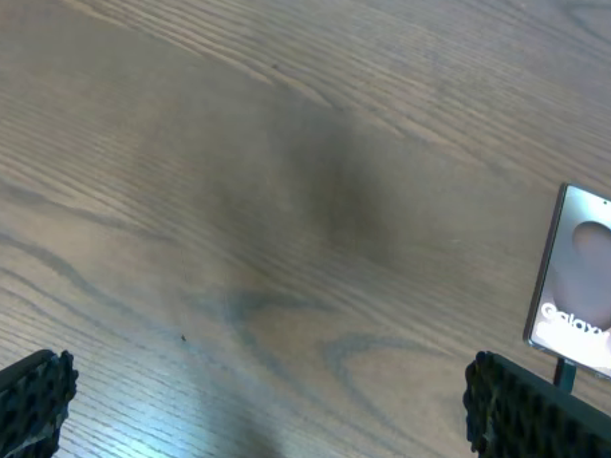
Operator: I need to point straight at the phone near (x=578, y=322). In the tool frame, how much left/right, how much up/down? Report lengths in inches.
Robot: right by 10.5in, down by 6.6in
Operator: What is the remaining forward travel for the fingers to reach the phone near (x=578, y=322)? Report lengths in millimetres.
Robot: 227mm
